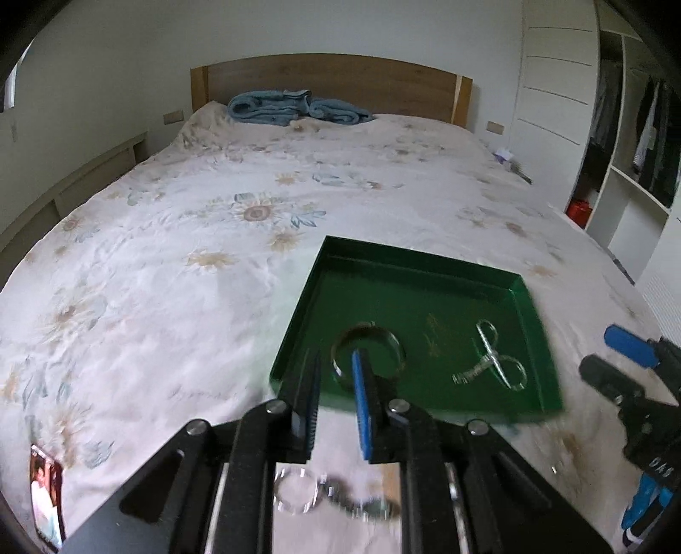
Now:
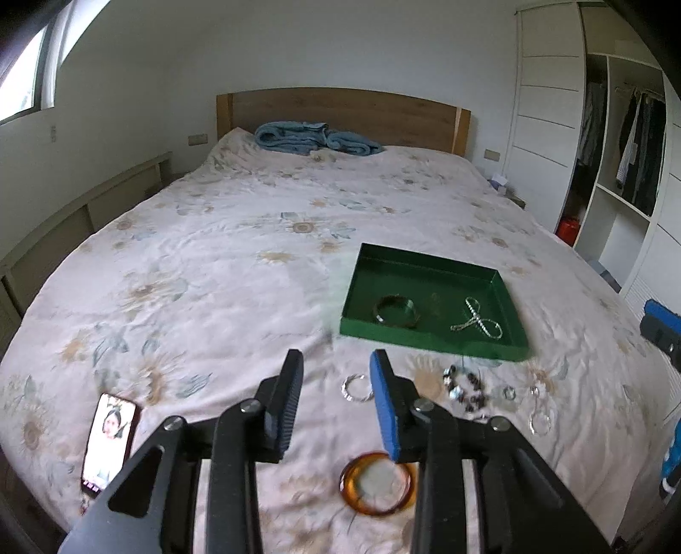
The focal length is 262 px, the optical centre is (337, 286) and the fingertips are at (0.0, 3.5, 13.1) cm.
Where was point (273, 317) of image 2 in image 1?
[187, 362]
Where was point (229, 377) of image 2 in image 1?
[130, 451]
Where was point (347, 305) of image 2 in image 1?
[290, 344]
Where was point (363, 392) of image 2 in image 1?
[303, 496]
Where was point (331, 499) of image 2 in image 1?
out of view
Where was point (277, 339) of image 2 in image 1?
[186, 401]
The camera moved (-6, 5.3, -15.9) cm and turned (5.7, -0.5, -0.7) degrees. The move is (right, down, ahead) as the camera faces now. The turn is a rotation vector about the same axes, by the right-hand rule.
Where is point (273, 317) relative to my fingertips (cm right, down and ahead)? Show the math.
Match in image 1: (187, 362)
Lens distortion: too large to triangulate
Depth by eye ≈ 38.2 cm
Right of the camera ≈ -9.6 cm
Down from the camera ≈ 4.6 cm
Offset = (right, down, depth) - fingertips = (-9.6, 4.6, 38.2) - (0.0, 3.5, 13.1) = (-9.6, 1.1, 25.1) cm
Would closing now pinch that exact spot? no
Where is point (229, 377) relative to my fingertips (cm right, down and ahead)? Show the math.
Match in image 1: (130, 451)
Lens distortion: too large to triangulate
Depth by eye ≈ 29.4 cm
Right of the camera ≈ -13.5 cm
Down from the camera ≈ 11.3 cm
Offset = (right, down, depth) - fingertips = (-13.5, 11.3, 29.4) - (0.0, 3.5, 13.1) = (-13.5, 7.8, 16.3) cm
Would closing now pinch that exact spot? no
